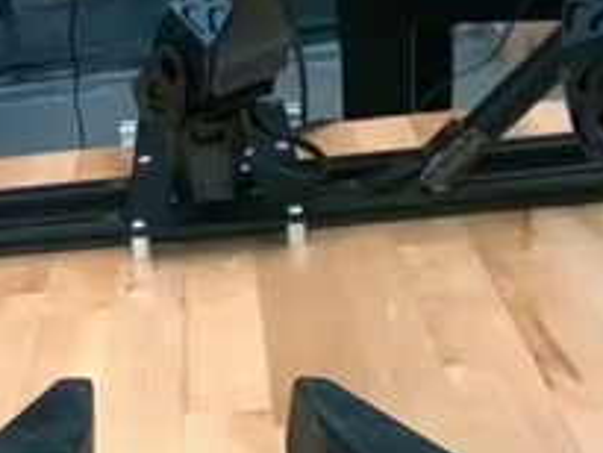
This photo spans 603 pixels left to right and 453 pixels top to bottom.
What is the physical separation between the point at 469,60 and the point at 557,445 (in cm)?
67.0

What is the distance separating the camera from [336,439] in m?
0.090

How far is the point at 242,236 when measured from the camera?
0.676m

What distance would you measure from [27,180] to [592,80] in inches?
18.24

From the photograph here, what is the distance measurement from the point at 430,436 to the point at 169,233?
247mm

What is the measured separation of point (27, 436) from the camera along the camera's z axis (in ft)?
0.275

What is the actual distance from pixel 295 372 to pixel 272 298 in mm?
77

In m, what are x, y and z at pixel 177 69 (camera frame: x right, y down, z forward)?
(-0.084, -0.104, 0.629)

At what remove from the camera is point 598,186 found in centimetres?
69.8

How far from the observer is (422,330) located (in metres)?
0.575

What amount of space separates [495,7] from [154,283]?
0.526 metres

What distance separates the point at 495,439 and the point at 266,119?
0.277 meters

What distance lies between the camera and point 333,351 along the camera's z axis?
560mm

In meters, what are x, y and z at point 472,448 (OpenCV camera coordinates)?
(0.080, 0.109, 0.488)

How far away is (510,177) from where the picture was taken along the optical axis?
70.0 cm

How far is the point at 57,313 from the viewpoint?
60.1 centimetres

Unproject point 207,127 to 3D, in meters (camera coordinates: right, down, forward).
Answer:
(-0.066, -0.067, 0.647)

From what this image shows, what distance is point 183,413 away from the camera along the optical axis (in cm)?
51.6
